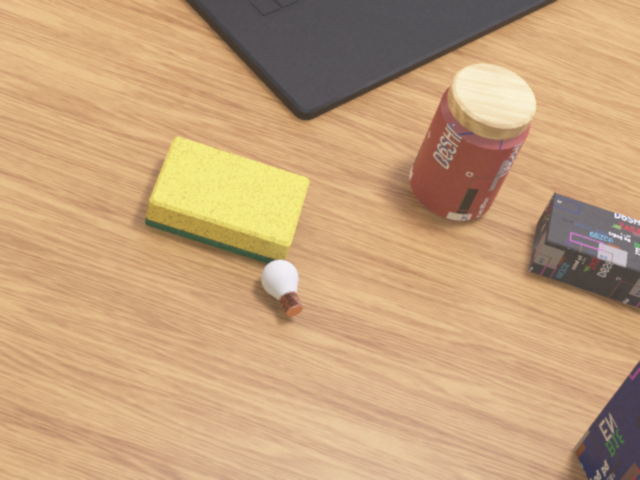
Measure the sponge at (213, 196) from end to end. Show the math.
Physical size ~ 9.5 cm
Opposite edges: (157, 179), (296, 223)
Apparent size = sqrt((296 - 157)**2 + (223 - 179)**2) = 146 px
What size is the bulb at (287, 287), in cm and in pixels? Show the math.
Physical size ~ 3.4 cm
Opposite edges: (268, 264), (301, 304)
Apparent size = sqrt((301 - 268)**2 + (304 - 264)**2) = 52 px
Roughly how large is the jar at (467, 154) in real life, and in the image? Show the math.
Physical size ~ 11.1 cm
Opposite edges: (442, 215), (505, 68)
Apparent size = sqrt((505 - 442)**2 + (215 - 68)**2) = 160 px
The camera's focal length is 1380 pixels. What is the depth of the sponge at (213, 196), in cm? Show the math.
Depth = focal length * physical size / apparent size = 1380 * 9.5 / 146 = 89.8 cm
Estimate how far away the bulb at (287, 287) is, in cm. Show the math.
Depth = focal length * physical size / apparent size = 1380 * 3.4 / 52 = 90.2 cm
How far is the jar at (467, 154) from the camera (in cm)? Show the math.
Depth = focal length * physical size / apparent size = 1380 * 11.1 / 160 = 95.7 cm
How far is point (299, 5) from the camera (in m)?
1.058
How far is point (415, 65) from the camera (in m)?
1.053
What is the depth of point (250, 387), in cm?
85.6
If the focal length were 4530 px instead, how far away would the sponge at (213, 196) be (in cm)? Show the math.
Depth = focal length * physical size / apparent size = 4530 * 9.5 / 146 = 294.8 cm
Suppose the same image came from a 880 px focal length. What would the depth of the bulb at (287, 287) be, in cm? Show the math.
Depth = focal length * physical size / apparent size = 880 * 3.4 / 52 = 57.5 cm
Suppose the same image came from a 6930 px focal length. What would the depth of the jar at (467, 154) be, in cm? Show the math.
Depth = focal length * physical size / apparent size = 6930 * 11.1 / 160 = 480.8 cm
